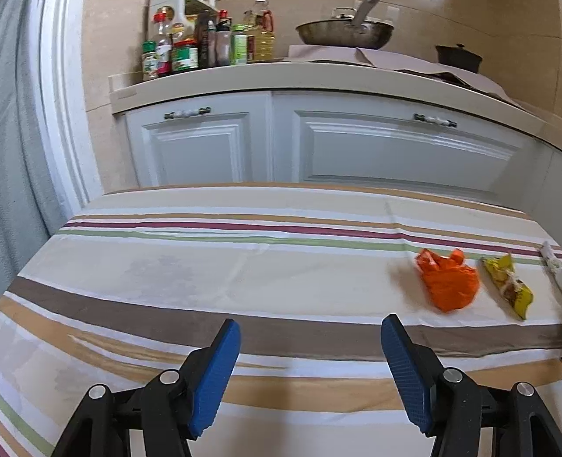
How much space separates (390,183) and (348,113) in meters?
0.222

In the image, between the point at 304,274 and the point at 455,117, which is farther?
the point at 455,117

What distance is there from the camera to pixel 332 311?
18.6 cm

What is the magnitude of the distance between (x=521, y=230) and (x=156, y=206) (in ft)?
1.722

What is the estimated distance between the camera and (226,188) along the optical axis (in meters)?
0.372

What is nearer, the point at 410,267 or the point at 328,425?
the point at 328,425

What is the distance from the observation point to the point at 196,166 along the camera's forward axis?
25.85 inches

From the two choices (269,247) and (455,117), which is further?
(455,117)

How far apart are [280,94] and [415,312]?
1.774 feet

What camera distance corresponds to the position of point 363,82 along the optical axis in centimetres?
51.4

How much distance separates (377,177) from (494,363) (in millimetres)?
587

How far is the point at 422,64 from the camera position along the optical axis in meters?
0.541

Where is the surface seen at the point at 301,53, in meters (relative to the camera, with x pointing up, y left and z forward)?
(0.488, -0.043, 0.628)

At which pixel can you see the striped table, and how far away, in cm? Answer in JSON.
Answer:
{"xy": [219, 268], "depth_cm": 23.1}

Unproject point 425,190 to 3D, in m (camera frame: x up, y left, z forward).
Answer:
(0.114, -0.395, 0.663)

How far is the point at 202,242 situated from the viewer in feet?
0.865

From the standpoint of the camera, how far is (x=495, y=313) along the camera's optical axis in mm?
166

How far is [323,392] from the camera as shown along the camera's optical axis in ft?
0.437
